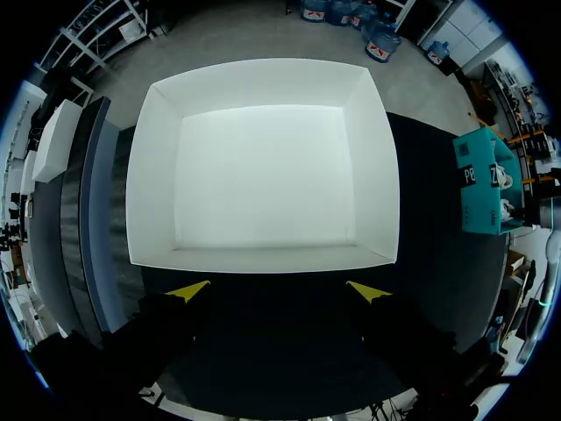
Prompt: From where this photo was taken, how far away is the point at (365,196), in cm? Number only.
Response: 29.9

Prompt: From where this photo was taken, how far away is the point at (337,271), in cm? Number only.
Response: 34.8

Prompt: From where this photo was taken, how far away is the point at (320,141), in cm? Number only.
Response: 34.6

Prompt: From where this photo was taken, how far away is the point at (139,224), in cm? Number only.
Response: 22.9

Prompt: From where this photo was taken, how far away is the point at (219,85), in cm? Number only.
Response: 26.3

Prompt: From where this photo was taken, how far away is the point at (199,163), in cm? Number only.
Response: 34.5

